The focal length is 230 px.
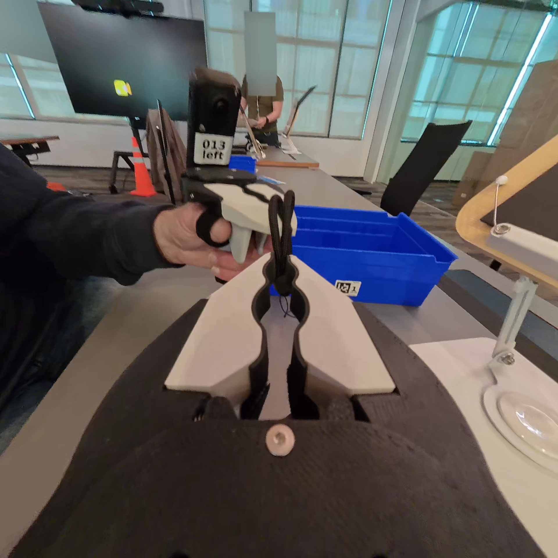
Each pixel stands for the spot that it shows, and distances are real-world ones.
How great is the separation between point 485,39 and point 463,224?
6272mm

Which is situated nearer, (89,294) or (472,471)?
(472,471)

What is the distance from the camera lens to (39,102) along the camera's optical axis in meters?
3.849

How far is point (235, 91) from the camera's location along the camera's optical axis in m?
0.211

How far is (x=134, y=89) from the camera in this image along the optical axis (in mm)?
2885

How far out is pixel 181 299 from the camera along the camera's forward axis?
38.2 cm

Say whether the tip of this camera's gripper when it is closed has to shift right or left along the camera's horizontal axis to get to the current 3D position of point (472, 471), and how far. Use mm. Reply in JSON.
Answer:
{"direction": "right", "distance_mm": 40}

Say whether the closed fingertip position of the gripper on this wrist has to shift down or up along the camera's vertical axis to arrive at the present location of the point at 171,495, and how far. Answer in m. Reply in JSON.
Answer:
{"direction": "down", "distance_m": 0.054}

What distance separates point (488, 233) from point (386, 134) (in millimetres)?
5333

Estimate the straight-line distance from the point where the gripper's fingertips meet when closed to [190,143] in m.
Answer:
0.172

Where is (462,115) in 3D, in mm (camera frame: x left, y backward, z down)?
(-3503, -4476, -3131)

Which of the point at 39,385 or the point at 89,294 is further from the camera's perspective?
the point at 89,294

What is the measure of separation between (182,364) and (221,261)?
18.8 centimetres

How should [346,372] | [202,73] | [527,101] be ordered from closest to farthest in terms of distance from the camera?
[346,372], [202,73], [527,101]

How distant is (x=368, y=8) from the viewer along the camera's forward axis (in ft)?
12.326

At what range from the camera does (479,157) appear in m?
3.256

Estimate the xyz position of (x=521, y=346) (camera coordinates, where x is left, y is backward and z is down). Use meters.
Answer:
(-0.347, -0.336, 0.097)

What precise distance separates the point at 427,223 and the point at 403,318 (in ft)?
10.255

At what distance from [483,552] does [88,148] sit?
19.202 feet

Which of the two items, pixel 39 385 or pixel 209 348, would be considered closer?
pixel 209 348

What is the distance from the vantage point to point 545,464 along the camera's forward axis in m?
0.206

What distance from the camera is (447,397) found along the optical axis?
0.062m

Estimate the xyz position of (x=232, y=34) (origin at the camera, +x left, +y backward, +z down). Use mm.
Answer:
(748, -3777, -3950)

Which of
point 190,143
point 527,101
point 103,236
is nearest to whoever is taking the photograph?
point 190,143

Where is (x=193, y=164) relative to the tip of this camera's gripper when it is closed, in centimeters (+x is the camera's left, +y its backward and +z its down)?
(9.2, -9.7, -10.7)

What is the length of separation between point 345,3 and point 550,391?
570.3 cm

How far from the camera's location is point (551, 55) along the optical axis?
12.635 feet
